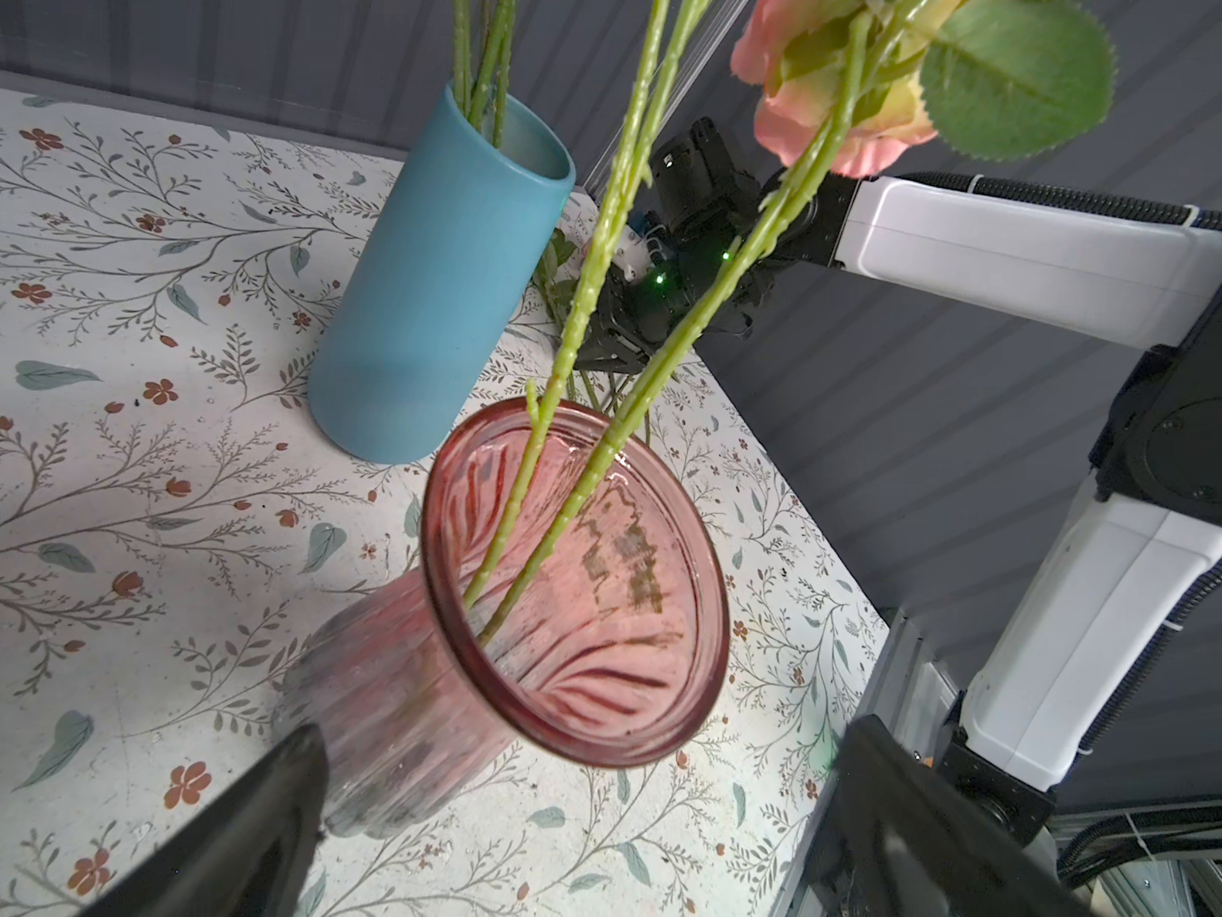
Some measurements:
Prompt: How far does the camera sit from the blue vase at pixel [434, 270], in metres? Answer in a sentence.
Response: In camera coordinates, the blue vase at pixel [434, 270] has a depth of 0.26 m.

